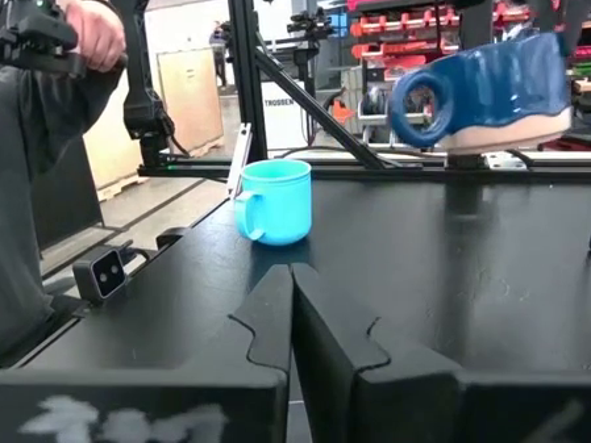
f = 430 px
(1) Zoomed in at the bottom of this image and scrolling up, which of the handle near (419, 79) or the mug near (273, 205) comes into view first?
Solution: the mug
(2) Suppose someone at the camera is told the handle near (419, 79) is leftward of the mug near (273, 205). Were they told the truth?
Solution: no
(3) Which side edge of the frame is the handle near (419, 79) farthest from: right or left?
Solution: left
